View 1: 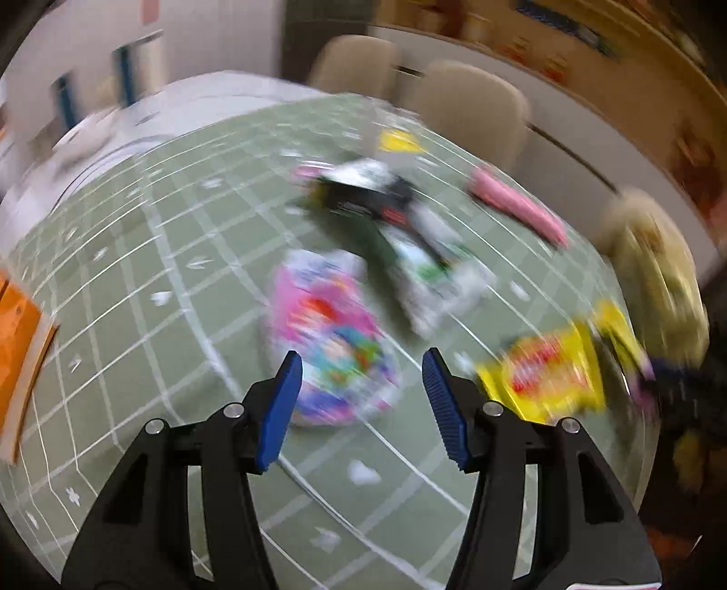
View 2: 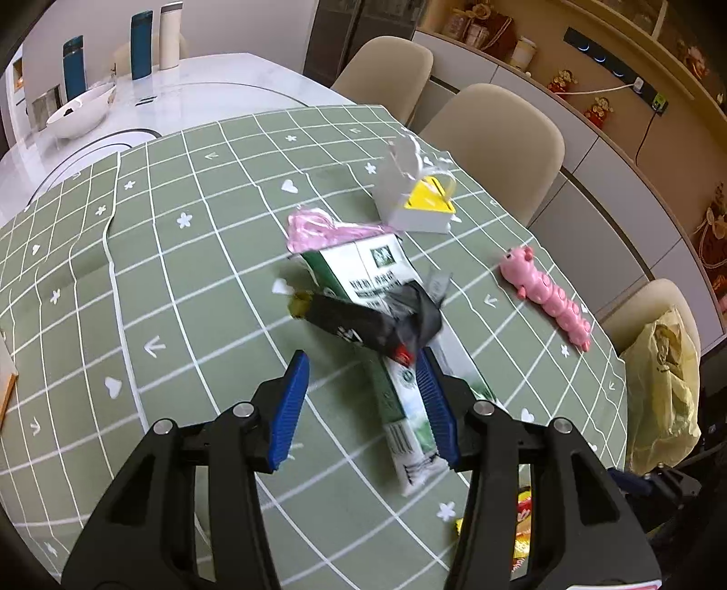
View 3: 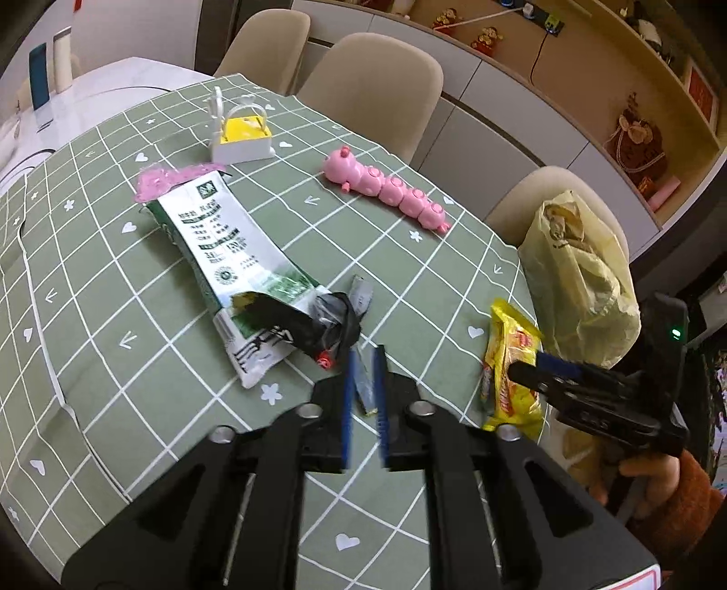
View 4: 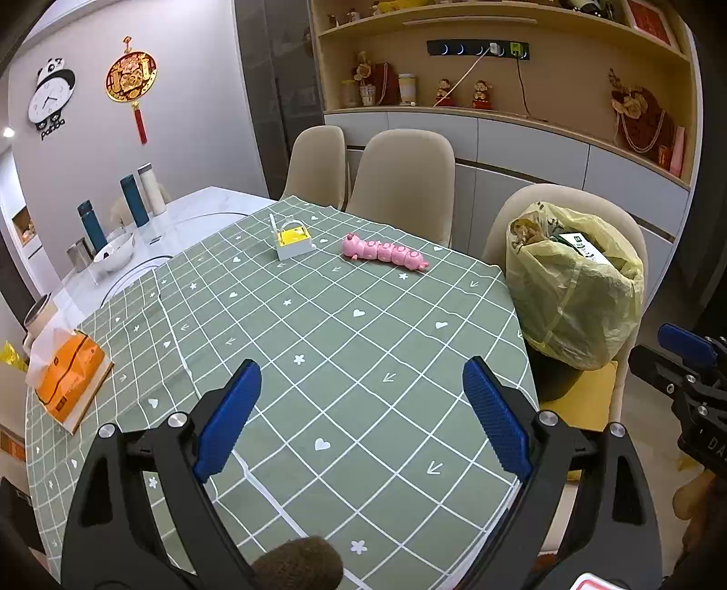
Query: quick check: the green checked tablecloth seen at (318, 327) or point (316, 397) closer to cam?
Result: point (316, 397)
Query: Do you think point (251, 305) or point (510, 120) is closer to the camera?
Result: point (251, 305)
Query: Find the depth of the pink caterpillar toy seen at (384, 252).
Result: roughly 43.9 centimeters
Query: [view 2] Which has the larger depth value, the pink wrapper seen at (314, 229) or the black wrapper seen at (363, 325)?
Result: the pink wrapper
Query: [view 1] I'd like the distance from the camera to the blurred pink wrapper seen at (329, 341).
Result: roughly 15.4 centimeters
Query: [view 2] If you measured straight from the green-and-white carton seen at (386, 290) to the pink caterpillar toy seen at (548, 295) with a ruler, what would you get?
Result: roughly 18.5 centimeters
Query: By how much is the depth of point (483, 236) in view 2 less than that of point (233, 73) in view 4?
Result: 114.1 centimeters
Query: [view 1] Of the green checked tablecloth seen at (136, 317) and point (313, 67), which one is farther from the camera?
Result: point (313, 67)
